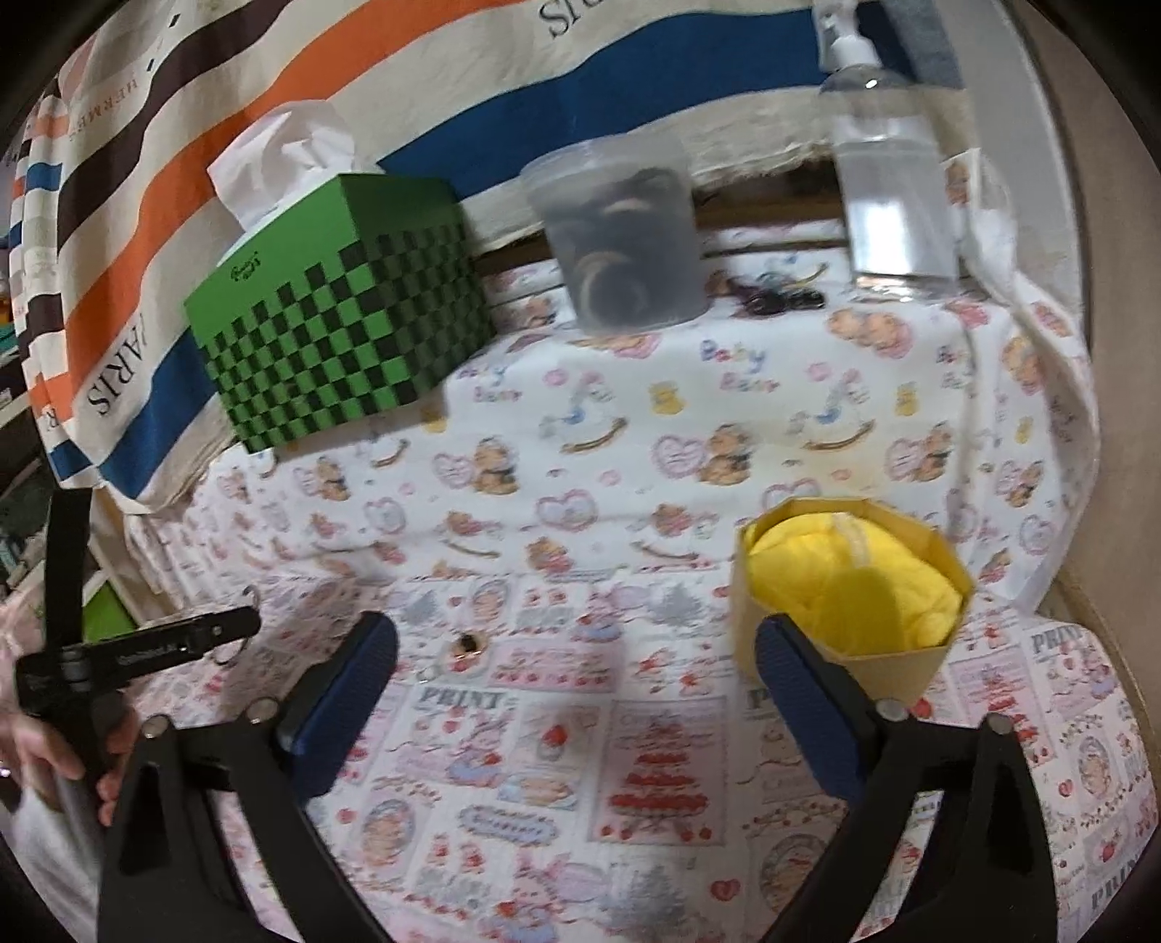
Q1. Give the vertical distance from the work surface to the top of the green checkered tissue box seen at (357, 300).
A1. 25.7cm

